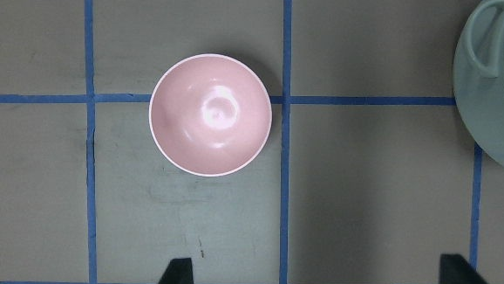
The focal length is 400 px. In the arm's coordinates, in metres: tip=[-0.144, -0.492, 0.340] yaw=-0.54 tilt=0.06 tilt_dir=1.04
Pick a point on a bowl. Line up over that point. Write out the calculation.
Bowl: pixel (210, 106)
Going straight down, the gripper lands at: (291, 153)
Gap right in the image ≈ -0.099 m
Gap up in the image ≈ 0.060 m
Image right, in the arm's axes = (cos(yaw), sin(yaw)) = (cos(-0.54), sin(-0.54)) = (0.858, -0.514)
Image up, in the arm's axes = (-sin(yaw), cos(yaw)) = (0.514, 0.858)
Move = gap right × image right + gap up × image up = -0.099 × (0.858, -0.514) + 0.060 × (0.514, 0.858) = (-0.054, 0.102) m
New position = tip + move = (-0.144, -0.492) + (-0.054, 0.102) = (-0.198, -0.390) m
Length of the move = √((-0.054)² + 0.102²) = 0.115 m
Lined up to begin with (within 0.02 m)? 0.115 ≥ 0.02, so no
